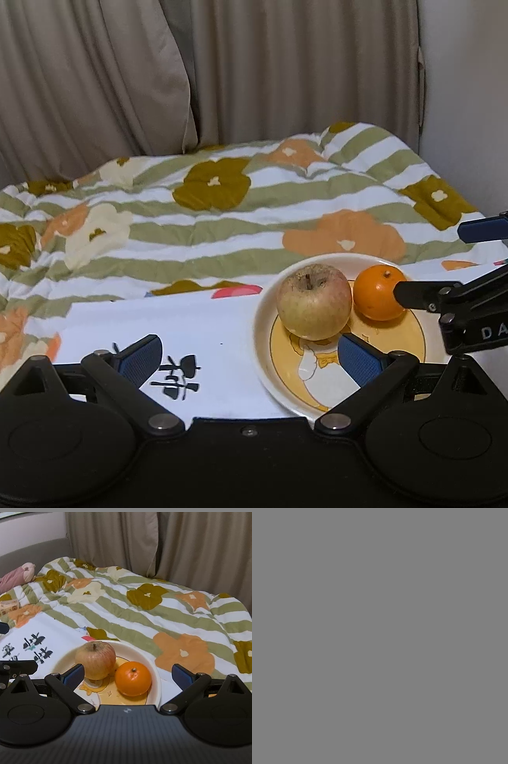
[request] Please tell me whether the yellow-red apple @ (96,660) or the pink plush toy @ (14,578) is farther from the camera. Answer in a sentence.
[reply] Looking at the yellow-red apple @ (96,660) and the pink plush toy @ (14,578), the one further back is the pink plush toy.
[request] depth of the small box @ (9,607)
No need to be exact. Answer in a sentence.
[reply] The camera's distance to the small box @ (9,607) comes out to 72 cm.
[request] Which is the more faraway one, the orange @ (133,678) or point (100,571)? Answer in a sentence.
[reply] From the camera's viewpoint, the farther of the orange @ (133,678) and point (100,571) is point (100,571).
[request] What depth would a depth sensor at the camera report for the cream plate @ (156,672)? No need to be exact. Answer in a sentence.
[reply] The cream plate @ (156,672) appears at a camera distance of 24 cm.
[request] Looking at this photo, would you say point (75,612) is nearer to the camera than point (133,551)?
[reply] Yes.
